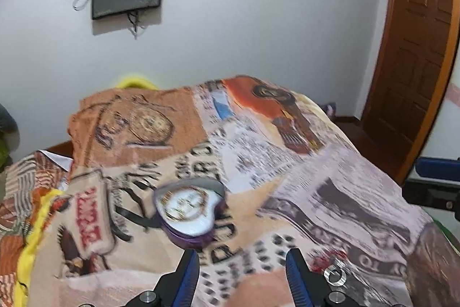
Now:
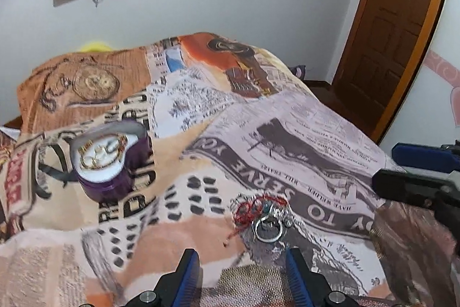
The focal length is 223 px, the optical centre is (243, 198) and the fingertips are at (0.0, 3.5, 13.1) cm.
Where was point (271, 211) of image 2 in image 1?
[336, 262]
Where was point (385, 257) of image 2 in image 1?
[413, 293]
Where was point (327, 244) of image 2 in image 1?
[374, 285]
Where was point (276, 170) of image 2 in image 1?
[335, 228]
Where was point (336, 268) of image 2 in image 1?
[381, 301]
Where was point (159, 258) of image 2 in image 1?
[262, 301]
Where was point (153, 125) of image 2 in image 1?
[224, 180]
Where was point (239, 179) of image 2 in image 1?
[310, 237]
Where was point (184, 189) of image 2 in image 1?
[271, 245]
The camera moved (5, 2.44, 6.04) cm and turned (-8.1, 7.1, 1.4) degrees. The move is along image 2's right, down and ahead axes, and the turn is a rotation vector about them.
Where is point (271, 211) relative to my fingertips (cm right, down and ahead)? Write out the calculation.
In image 1: (336, 262)
Lens distortion: too large to triangulate
Depth ≈ 17.9 cm
Right of the camera = (x - centre x) × depth / focal length = (271 - 243) × 17.9 / 223 = 2.2 cm
Down from the camera = (y - centre y) × depth / focal length = (211 - 198) × 17.9 / 223 = 1.0 cm
Offset = (right, down, depth) - fingertips = (2.2, 1.0, 17.9) - (0.0, 3.5, 13.1) = (2.2, -2.5, 4.8) cm
Between the fingers? no
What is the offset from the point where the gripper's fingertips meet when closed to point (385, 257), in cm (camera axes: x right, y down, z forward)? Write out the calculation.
In image 1: (413, 293)
Lens distortion: too large to triangulate
Depth ≈ 13.2 cm
Right of the camera ≈ 10.1 cm
Down from the camera ≈ 4.3 cm
Offset = (right, down, depth) - fingertips = (10.1, 4.3, 13.2) - (0.0, 3.5, 13.1) = (10.1, 0.8, 0.1) cm
Between the fingers? no
